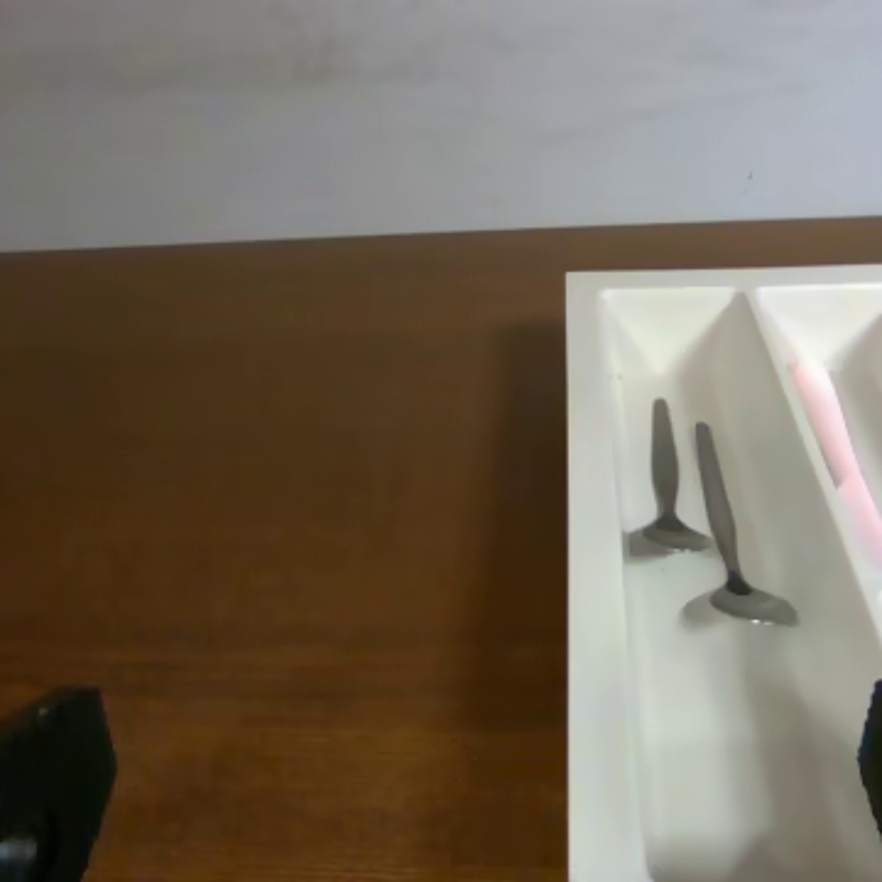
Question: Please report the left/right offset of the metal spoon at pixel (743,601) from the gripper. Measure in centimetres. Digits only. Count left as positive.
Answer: -9.5

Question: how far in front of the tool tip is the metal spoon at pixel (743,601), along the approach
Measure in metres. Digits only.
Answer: 0.173

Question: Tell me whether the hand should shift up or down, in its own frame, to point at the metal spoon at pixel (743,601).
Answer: down

